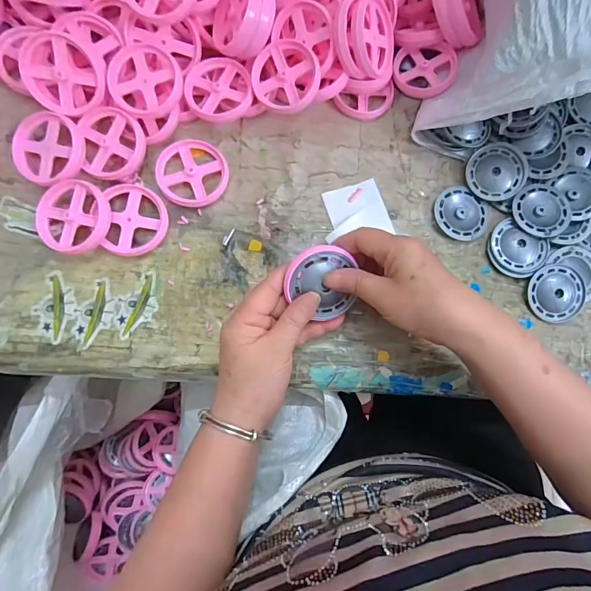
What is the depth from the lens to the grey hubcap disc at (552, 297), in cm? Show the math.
Edge pixels: (555, 264), (555, 323)
Real size parallel to the image plane ≈ 5.8 cm
Apparent size = 323 − 264 = 59 px
Focal length ≈ 380 px
Depth = focal length × real size / apparent size = 380 × 5.8 / 59 = 37.4 cm
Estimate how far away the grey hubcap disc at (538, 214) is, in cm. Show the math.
Edge pixels: (511, 210), (570, 210)
Real size parallel to the image plane ≈ 5.9 cm
Apparent size = 570 − 511 = 59 px
Depth = focal length × real size / apparent size = 380 × 5.9 / 59 = 38.0 cm
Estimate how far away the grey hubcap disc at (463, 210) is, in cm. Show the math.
Edge pixels: (461, 185), (461, 241)
Real size parallel to the image plane ≈ 5.6 cm
Apparent size = 241 − 185 = 56 px
Depth = focal length × real size / apparent size = 380 × 5.6 / 56 = 38.0 cm
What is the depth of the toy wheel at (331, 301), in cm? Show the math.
Edge pixels: (320, 245), (320, 322)
Real size parallel to the image plane ≈ 6.4 cm
Apparent size = 322 − 245 = 77 px
Depth = focal length × real size / apparent size = 380 × 6.4 / 77 = 31.6 cm
